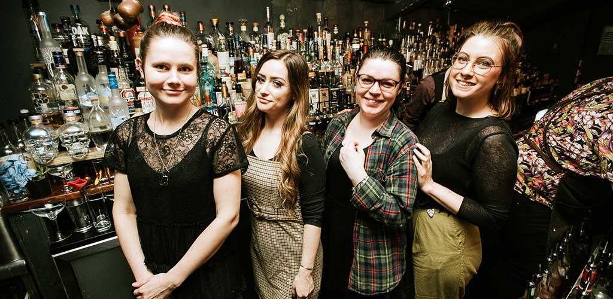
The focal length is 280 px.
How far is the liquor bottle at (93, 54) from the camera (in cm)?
179.7
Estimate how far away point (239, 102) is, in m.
1.974
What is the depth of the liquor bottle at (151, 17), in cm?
201.7
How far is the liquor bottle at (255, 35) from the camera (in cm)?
245.9
